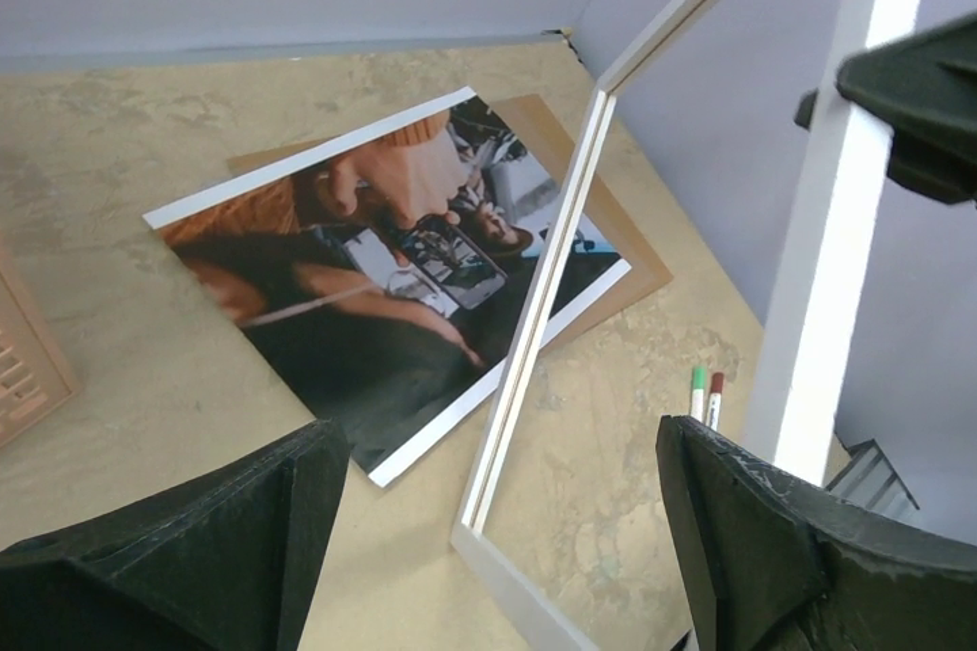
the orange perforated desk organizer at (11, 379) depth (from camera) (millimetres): 337
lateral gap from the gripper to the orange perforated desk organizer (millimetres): left 297
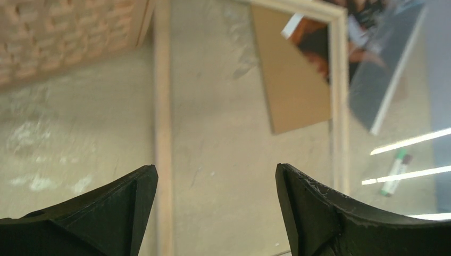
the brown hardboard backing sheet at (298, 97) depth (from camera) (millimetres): 388
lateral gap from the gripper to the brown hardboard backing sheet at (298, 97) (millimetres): right 126
